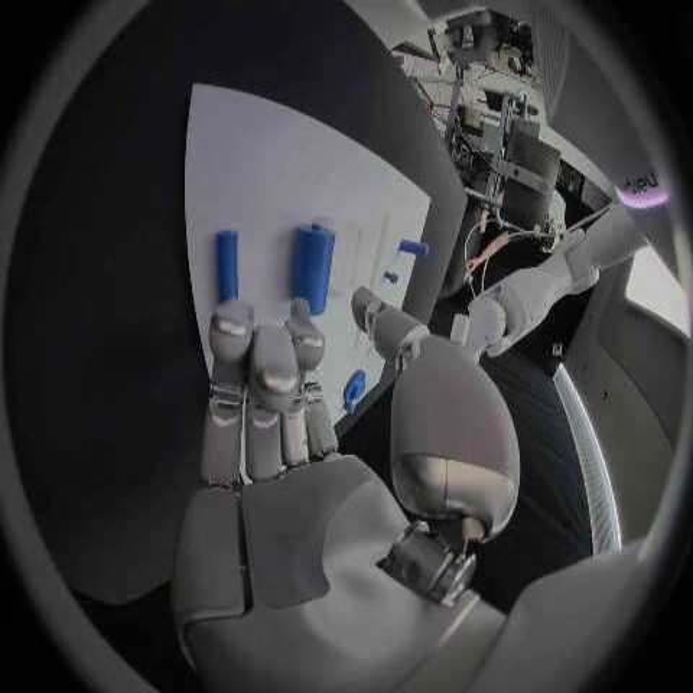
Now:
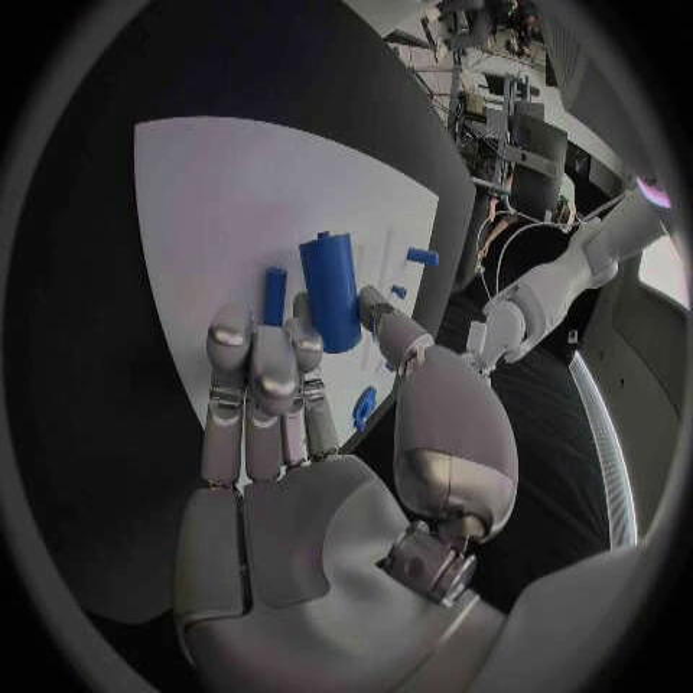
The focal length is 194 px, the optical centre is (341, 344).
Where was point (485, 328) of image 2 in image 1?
[468, 321]
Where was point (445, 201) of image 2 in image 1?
[436, 202]
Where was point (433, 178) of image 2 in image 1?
[427, 179]
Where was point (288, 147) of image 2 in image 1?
[306, 133]
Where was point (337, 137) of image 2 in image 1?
[345, 131]
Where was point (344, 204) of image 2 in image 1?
[347, 189]
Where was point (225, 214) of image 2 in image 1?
[251, 178]
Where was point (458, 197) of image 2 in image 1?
[449, 198]
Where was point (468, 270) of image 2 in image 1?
[457, 277]
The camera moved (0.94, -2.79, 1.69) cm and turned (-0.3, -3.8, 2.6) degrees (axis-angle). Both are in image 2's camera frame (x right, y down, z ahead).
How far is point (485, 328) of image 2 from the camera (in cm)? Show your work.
Match in image 1: (468, 321)
Lens distortion: too large to triangulate
Depth by eye ≈ 31.3 cm
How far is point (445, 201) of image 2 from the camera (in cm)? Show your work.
Match in image 1: (436, 202)
Lens distortion: too large to triangulate
Depth by eye ≈ 31.7 cm
